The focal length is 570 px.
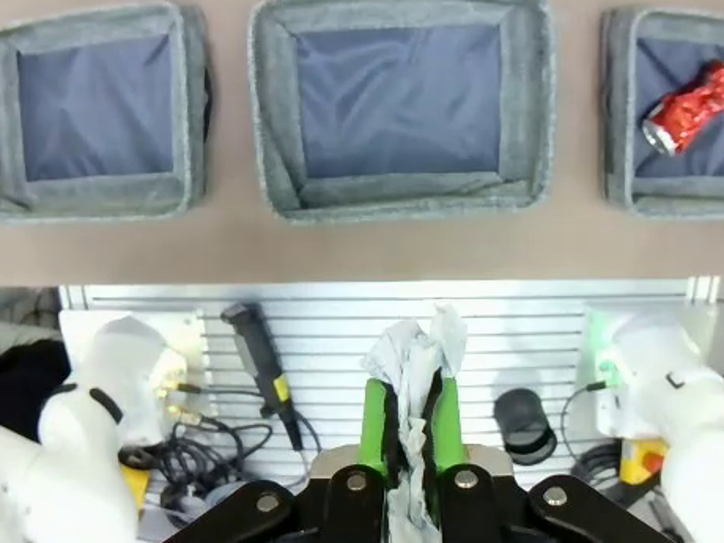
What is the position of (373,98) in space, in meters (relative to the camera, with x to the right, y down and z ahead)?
(0.012, -0.182, 0.582)

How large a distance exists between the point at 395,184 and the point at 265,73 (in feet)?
0.601

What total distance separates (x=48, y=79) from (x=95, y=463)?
0.450 meters

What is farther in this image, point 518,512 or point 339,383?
point 339,383

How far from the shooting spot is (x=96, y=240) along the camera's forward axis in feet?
2.143

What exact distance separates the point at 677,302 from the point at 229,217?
68.6cm

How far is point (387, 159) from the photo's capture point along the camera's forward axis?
0.605 metres

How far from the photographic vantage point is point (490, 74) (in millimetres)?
570

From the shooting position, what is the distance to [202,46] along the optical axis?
0.542m

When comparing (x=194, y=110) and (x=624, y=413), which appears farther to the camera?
(x=624, y=413)

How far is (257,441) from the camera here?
0.908m

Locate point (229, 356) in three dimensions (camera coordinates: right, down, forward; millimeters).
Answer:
(-203, 130, 851)

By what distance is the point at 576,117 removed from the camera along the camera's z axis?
0.586 metres

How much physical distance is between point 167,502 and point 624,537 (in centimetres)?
101.7

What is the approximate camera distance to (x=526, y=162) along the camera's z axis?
0.583 m

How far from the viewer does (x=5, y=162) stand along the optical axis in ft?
1.983

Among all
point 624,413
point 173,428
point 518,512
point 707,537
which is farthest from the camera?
point 173,428
